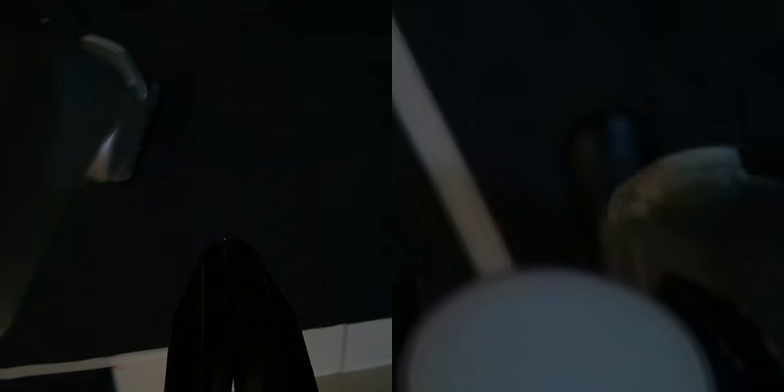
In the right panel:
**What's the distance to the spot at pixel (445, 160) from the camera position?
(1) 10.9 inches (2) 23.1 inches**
2

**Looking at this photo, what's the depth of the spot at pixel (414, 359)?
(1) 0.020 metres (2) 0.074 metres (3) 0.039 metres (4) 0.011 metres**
2

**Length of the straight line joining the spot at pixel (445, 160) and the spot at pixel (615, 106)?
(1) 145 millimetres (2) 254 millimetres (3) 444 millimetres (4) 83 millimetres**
1

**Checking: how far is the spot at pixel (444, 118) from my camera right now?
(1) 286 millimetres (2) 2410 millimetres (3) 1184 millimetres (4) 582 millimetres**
4

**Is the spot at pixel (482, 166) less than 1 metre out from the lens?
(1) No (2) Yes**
2

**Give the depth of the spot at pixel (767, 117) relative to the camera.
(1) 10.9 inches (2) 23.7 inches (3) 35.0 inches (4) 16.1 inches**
2

